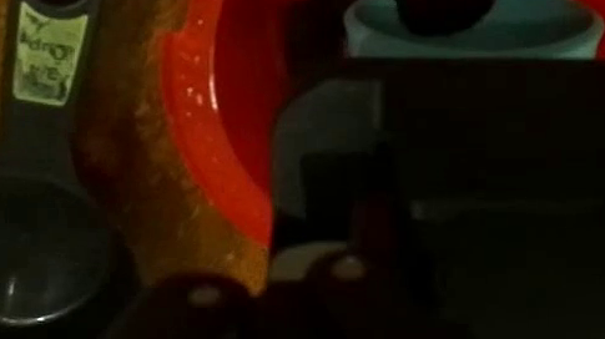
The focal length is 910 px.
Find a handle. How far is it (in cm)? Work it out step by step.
Location: (53, 20)
Edges: (6, 23), (92, 39)
Apparent span = √((92 - 6)² + (39 - 23)²) = 87 px
True span ≈ 2.1 cm
Depth = focal length × true span / apparent span = 910 × 2.1 / 87 = 22.0 cm
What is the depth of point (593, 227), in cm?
14.5
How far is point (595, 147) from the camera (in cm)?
15.3
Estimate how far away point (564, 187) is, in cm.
14.6
